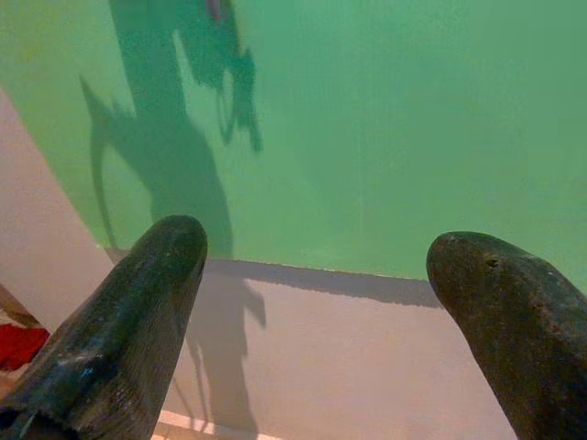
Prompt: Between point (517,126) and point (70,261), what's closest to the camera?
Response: Point (517,126) is closer.

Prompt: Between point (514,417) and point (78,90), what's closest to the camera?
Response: Point (514,417) is closer.

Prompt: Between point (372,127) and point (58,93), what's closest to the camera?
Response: Point (372,127) is closer.

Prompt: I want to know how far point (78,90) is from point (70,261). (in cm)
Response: Around 24.4 cm, point to point.

